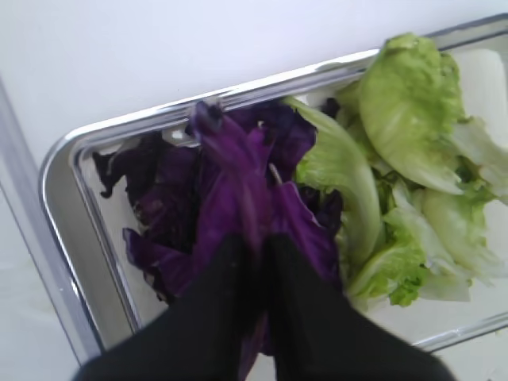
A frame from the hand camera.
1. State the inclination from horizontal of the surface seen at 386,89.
Approximately 52 deg
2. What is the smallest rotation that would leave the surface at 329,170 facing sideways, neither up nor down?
Approximately 79 deg
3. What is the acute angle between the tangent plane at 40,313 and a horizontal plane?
Approximately 0 deg
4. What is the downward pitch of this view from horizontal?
Approximately 74 deg
